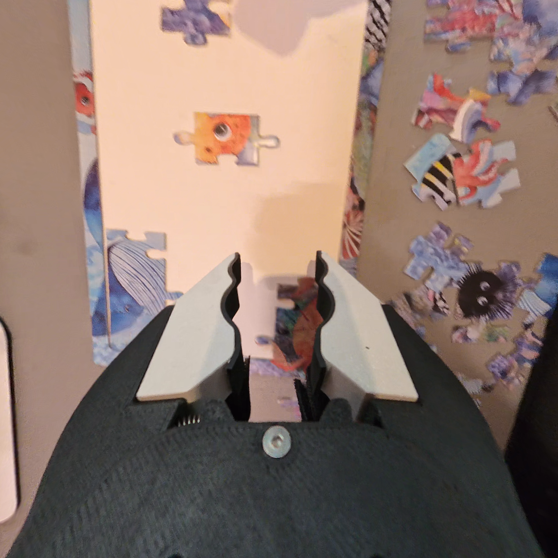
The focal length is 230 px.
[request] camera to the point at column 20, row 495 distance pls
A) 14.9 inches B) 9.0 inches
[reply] B
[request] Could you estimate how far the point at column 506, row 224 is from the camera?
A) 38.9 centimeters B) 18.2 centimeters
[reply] B
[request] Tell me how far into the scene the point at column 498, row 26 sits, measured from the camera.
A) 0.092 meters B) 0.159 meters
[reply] B
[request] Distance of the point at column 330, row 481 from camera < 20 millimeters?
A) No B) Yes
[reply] A
